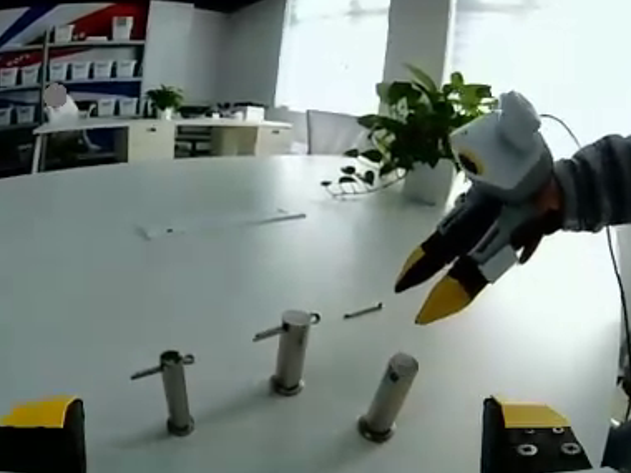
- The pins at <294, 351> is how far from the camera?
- I'd estimate 23.0 cm.
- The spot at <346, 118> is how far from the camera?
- I'd estimate 192.6 cm.
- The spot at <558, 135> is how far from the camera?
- I'd estimate 191.9 cm.
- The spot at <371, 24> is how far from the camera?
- I'd estimate 308.7 cm.
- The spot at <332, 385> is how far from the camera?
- I'd estimate 25.8 cm.
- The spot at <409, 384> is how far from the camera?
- I'd estimate 19.8 cm.
